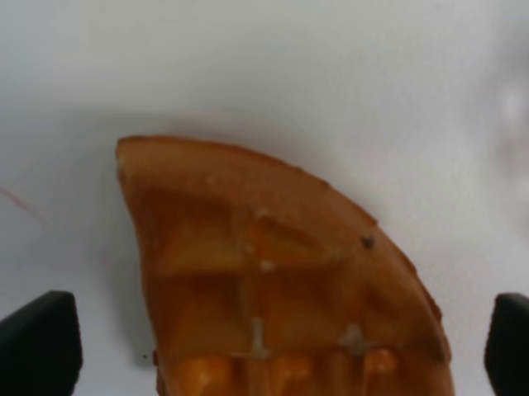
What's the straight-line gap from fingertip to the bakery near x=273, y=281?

The fingertips are 1.7 cm from the bakery near x=273, y=281.

